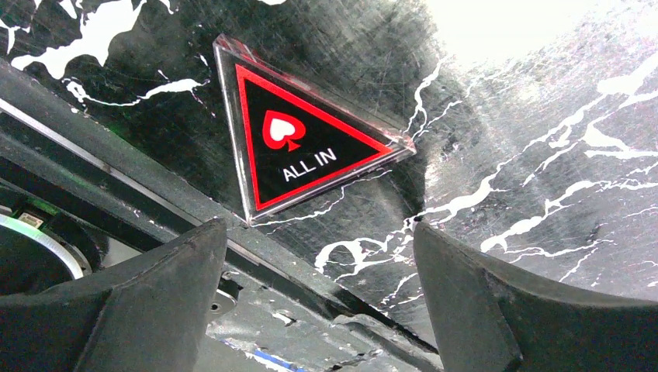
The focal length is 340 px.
Which is nearer to us in this shot, the metal rail near x=310, y=325 or pixel x=97, y=285?
Answer:
pixel x=97, y=285
Which is nearer to us in this shot, pixel x=126, y=266 or pixel x=261, y=345?
Answer:
pixel x=126, y=266
Which is nearer to us in this shot, pixel x=567, y=257 or pixel x=513, y=80?
Answer:
pixel x=513, y=80
